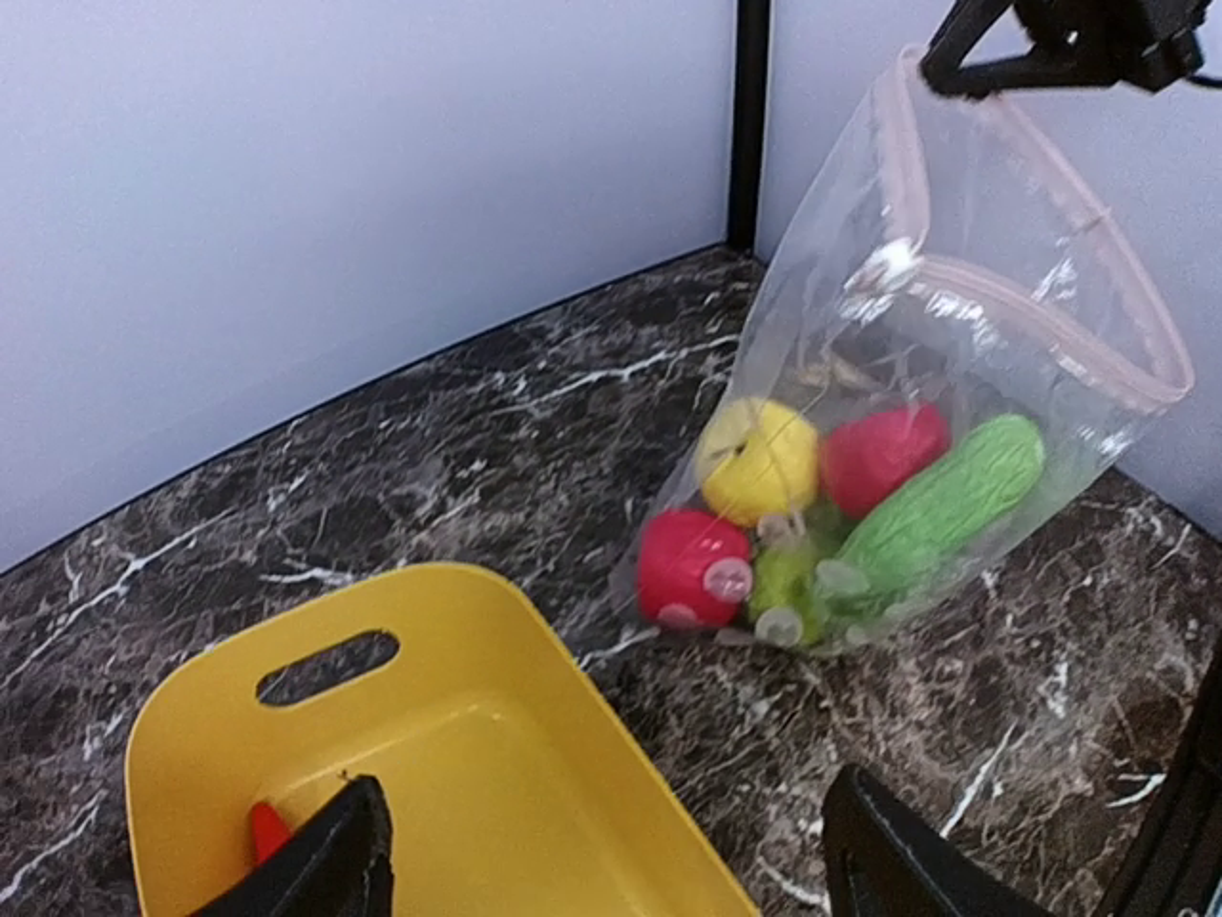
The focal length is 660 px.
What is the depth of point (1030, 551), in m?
0.425
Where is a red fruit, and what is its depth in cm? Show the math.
Position in the image: (694, 568)
Edge pixels: (695, 511), (695, 627)
Size in the image = 627 - 511 = 116 px
Actual size ≈ 6.5 cm
Depth = focal length · actual size / size in the image = 660 · 6.5 / 116 = 37.0 cm
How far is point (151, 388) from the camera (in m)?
0.498
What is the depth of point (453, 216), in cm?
60.6
